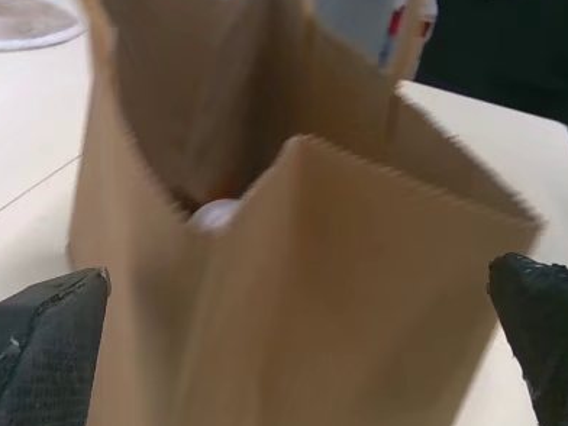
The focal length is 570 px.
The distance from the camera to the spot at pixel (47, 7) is 59.2 centimetres.
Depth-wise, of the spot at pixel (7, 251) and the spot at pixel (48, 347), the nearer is the spot at pixel (48, 347).
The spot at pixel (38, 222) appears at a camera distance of 31.6 centimetres.
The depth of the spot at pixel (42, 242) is 30.2 centimetres.
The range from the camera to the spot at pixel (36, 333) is 6.9 centimetres.
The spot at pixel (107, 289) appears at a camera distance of 9.9 centimetres.
